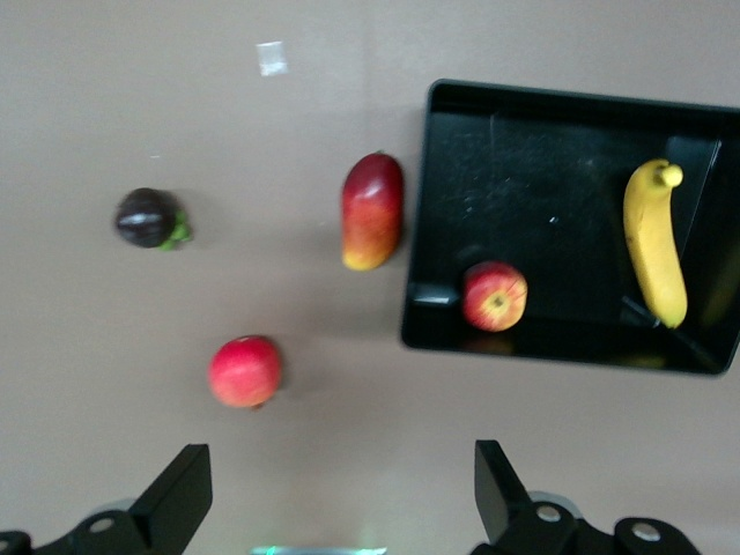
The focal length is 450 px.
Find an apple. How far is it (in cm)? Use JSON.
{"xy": [494, 288], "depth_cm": 45.1}
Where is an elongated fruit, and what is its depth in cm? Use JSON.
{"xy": [649, 226], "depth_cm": 44.4}
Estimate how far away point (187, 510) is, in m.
0.13
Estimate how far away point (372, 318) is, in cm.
53.0
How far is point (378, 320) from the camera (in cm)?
53.0
